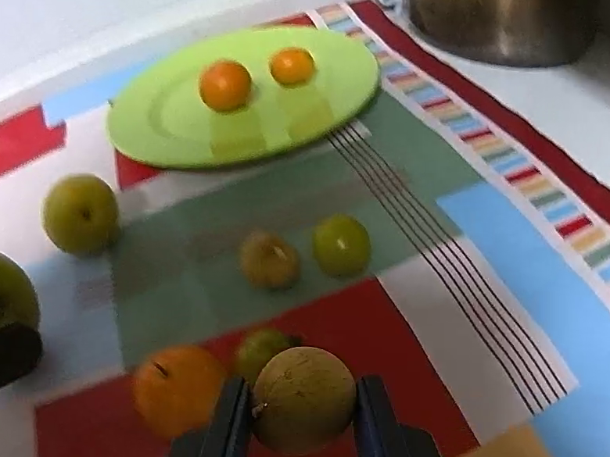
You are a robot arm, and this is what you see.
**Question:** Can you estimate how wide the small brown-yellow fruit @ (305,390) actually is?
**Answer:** 2.3 cm

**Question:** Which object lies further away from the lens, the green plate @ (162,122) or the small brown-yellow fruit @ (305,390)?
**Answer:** the green plate

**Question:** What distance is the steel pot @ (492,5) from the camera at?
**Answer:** 33.3 cm

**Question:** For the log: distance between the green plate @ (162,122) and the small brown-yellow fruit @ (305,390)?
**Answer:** 31.4 cm

